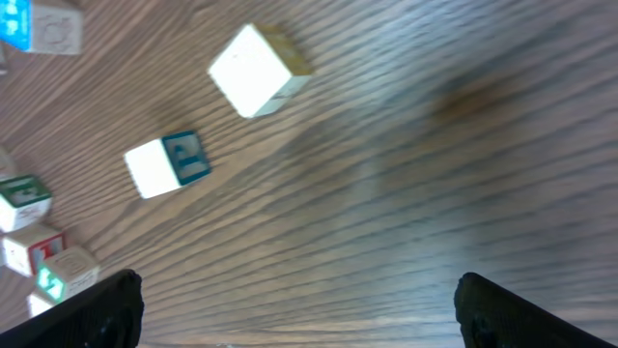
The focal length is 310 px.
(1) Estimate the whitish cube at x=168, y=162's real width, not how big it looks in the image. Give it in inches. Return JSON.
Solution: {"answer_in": 1.1}
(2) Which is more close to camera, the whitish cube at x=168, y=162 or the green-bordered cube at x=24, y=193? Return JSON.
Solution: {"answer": "whitish cube"}
